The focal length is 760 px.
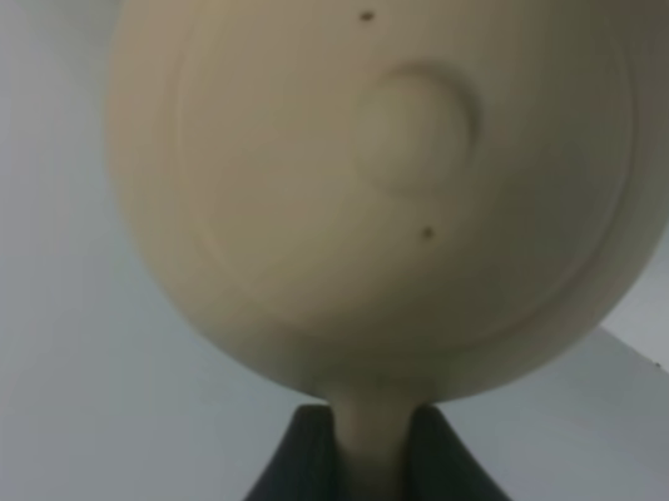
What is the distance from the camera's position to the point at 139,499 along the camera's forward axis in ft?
0.93

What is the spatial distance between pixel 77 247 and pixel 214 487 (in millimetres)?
101

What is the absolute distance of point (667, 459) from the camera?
0.875ft

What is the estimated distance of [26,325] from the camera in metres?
0.28

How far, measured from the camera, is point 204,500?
0.932 ft

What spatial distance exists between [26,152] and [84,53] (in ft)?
0.14

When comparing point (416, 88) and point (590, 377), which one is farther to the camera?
point (590, 377)

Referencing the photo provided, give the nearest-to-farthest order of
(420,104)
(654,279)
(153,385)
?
(420,104), (654,279), (153,385)

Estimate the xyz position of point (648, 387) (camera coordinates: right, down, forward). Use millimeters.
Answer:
(105, 46, 255)

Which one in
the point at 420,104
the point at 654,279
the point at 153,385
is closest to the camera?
the point at 420,104

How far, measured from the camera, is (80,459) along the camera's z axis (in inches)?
11.15

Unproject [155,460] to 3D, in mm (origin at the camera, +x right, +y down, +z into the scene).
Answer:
(-65, 76, 283)

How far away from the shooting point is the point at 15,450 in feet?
0.93

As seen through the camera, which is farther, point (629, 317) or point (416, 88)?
point (629, 317)

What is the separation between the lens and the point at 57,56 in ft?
0.93

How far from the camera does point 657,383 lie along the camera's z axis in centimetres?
25.3

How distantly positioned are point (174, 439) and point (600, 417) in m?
0.15

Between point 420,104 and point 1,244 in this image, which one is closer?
point 420,104

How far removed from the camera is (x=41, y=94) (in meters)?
0.28

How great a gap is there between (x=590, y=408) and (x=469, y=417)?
0.04m

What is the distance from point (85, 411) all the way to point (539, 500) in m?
0.17

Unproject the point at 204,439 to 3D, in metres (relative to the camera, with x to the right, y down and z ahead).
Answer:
(-0.048, 0.069, 0.284)

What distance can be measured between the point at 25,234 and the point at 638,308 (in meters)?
0.21
